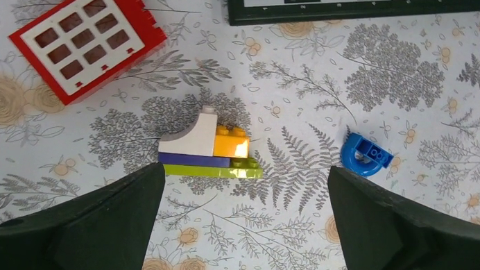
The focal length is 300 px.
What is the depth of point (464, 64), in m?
0.336
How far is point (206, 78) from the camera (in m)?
0.288
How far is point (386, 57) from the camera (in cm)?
31.7
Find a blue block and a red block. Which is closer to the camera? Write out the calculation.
Blue block: at (187, 160), depth ≈ 26.7 cm
Red block: at (91, 39), depth ≈ 23.9 cm
Comparison: 23.9 < 26.7
Closer to the camera: red block
